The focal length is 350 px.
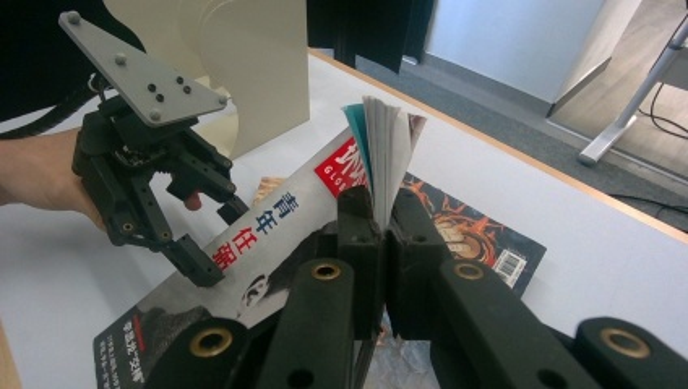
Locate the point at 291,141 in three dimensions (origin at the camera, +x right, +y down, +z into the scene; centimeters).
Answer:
(-6.7, -6.7, 45.2)

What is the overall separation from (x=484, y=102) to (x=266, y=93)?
5.328 ft

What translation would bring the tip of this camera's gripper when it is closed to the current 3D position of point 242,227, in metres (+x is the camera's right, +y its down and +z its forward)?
(-0.075, 0.016, 0.118)

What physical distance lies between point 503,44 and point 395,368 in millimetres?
1816

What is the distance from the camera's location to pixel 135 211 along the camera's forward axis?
22.7cm

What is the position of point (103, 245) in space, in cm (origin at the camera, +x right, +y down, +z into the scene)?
(-22.6, 4.9, 33.0)

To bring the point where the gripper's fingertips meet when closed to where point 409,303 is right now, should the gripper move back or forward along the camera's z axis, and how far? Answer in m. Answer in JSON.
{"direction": "back", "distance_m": 0.035}

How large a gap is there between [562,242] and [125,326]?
1.309ft

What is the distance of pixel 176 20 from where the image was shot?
1.561 ft

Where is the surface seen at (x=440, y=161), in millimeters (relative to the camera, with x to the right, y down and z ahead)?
(119, -40, 432)

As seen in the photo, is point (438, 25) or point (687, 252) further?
point (438, 25)

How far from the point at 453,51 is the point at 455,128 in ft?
5.25

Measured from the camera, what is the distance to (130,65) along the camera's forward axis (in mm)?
205

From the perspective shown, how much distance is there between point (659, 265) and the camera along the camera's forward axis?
0.33 m

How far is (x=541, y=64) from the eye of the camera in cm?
159.8

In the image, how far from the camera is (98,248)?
1.074 feet

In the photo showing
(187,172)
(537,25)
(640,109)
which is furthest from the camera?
(640,109)

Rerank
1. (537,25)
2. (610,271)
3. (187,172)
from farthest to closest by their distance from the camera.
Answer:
(537,25), (610,271), (187,172)

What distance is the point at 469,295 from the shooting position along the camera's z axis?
6.3 cm

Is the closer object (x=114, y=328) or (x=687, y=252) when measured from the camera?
(x=114, y=328)

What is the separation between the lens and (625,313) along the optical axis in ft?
0.97

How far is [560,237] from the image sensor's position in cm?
35.3

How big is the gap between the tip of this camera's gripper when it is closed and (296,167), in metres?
0.32

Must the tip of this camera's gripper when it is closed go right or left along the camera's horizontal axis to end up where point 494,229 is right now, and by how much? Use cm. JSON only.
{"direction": "right", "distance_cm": 12.6}

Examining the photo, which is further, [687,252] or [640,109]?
[640,109]

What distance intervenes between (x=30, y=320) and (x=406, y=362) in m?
0.29

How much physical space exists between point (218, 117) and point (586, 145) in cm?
164.7
